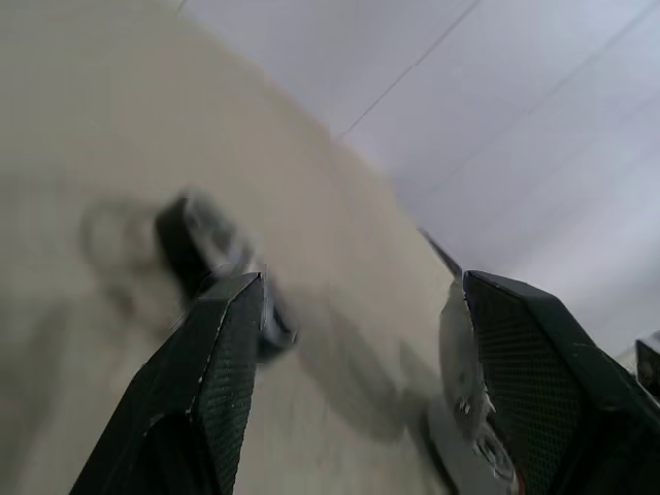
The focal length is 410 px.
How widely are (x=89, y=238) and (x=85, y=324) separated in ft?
0.14

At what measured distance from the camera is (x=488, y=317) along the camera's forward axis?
92 mm

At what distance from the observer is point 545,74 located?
87.9 cm

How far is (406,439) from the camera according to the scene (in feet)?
0.85

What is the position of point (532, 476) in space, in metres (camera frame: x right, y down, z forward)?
(0.037, 0.041, 0.072)

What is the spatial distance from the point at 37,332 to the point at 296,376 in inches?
4.90

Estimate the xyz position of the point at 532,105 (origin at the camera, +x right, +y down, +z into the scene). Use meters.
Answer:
(0.462, -0.331, 0.909)

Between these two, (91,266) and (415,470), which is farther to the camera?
(415,470)

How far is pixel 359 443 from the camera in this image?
220 mm

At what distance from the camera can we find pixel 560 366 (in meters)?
0.07

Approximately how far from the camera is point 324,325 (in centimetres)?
27.9

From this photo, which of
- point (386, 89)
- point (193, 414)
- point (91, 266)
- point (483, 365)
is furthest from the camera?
point (386, 89)

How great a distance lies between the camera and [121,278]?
6.65 inches

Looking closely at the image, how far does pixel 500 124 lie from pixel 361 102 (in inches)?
13.34

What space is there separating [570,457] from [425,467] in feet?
0.71

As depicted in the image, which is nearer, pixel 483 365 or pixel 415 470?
pixel 483 365

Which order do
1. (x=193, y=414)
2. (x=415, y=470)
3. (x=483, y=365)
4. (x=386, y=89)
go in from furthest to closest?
(x=386, y=89) → (x=415, y=470) → (x=483, y=365) → (x=193, y=414)

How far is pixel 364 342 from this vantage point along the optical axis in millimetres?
306

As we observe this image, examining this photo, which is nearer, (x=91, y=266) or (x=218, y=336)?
(x=218, y=336)

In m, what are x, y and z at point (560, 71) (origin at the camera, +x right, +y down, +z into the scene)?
(0.511, -0.398, 0.881)

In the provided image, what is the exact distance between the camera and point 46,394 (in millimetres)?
117

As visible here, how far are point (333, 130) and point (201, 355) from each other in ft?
2.72

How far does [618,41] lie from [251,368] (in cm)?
112.3
